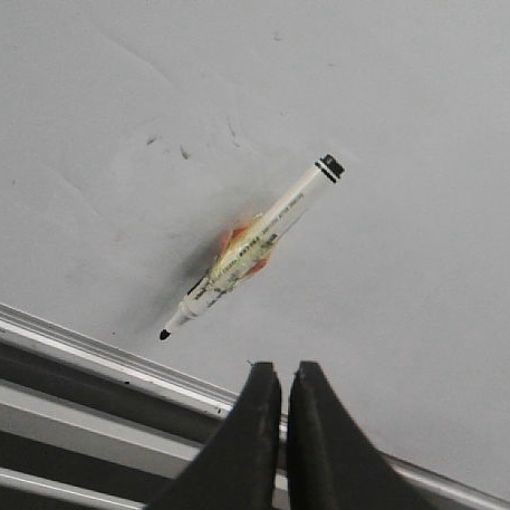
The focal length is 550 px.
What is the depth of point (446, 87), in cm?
30.0
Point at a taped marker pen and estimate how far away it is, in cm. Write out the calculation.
Position in the image: (247, 246)
Edge pixels: (177, 307), (342, 169)
Size in the image = sqrt((342 - 177)^2 + (307 - 169)^2) = 215 px
Actual size ≈ 11.4 cm
Depth = focal length * actual size / size in the image = 550 * 11.4 / 215 = 29.2 cm
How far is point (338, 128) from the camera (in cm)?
29.5
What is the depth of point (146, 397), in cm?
33.6
